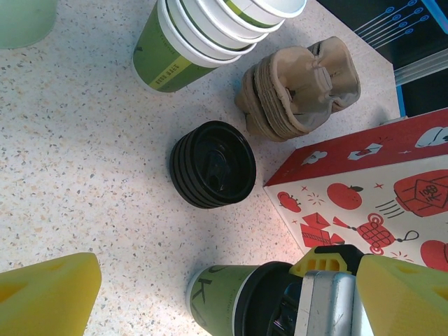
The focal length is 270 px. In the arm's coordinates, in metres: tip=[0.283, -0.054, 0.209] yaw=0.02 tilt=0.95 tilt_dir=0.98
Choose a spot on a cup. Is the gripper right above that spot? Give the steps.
Cup: pixel (26, 20)
Going straight down, the gripper lands at: (91, 249)
Error right in the picture ~ -0.077 m
Error up in the picture ~ 0.178 m
Picture right, in the arm's axes = (cos(yaw), sin(yaw)) = (cos(0.02), sin(0.02)) = (1.000, 0.020)
Picture up, in the arm's axes = (-sin(yaw), cos(yaw)) = (-0.020, 1.000)
Move = error right * picture right + error up * picture up = -0.077 * (1.000, 0.020) + 0.178 * (-0.020, 1.000) = (-0.081, 0.176) m
New position = tip + move = (0.283, -0.054) + (-0.081, 0.176) = (0.202, 0.122) m
Distance to move = sqrt((-0.081)**2 + 0.176**2) = 0.194 m
Lined up (within 0.02 m)? 0.194 >= 0.02, so no
